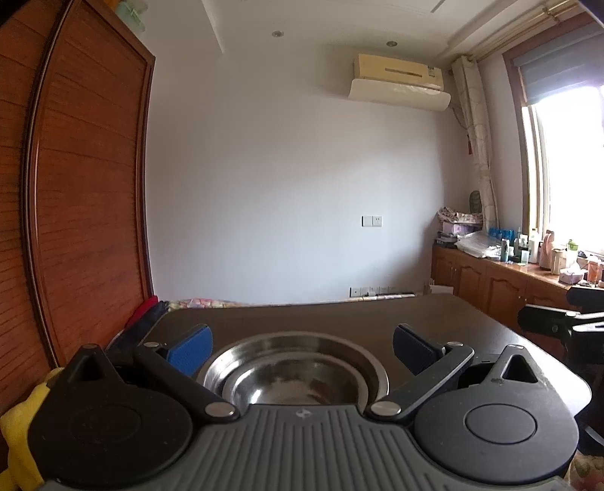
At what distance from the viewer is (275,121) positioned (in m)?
1.964

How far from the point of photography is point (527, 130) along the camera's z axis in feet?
4.367

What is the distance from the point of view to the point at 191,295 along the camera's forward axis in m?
2.175

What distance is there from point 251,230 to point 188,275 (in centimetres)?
63.8

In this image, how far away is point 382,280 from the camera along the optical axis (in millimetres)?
2239

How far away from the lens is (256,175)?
2035 millimetres

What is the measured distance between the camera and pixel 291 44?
1.818 meters

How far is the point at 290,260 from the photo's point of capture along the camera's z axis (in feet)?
7.120

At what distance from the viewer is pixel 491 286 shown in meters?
1.462

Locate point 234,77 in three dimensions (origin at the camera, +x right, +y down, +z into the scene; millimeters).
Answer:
(-579, -1497, 1867)

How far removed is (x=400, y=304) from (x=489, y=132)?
1987 millimetres

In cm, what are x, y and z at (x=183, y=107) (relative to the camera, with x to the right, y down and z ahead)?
(-100.1, -126.5, 188.3)

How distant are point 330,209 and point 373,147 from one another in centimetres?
61.0

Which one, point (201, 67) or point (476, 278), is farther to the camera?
point (201, 67)

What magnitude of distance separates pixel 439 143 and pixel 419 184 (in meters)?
0.426

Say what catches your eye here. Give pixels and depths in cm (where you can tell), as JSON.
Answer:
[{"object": "shiny steel bowl", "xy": [295, 372]}, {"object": "wooden wardrobe", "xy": [83, 189], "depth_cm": 70.5}, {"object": "wider steel plate", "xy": [378, 372]}, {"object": "yellow plush toy", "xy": [19, 427]}, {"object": "dark wooden table", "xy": [340, 317], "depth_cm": 52.1}]

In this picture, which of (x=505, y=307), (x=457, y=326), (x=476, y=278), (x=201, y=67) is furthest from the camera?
(x=201, y=67)

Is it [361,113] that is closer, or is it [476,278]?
[476,278]
